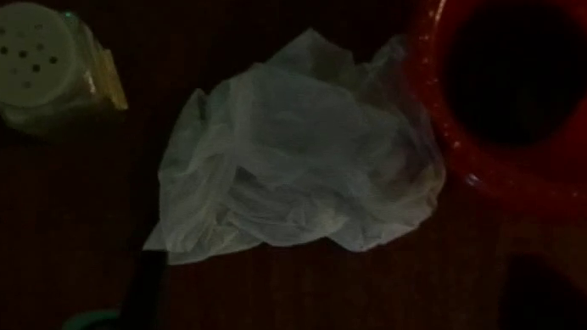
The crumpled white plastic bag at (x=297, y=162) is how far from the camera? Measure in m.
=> 0.339 m
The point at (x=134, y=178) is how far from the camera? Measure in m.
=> 0.337 m
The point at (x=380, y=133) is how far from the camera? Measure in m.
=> 0.345 m
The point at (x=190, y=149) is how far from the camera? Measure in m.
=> 0.332 m
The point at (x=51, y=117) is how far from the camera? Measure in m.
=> 0.261 m
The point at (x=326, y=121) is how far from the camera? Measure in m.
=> 0.343 m
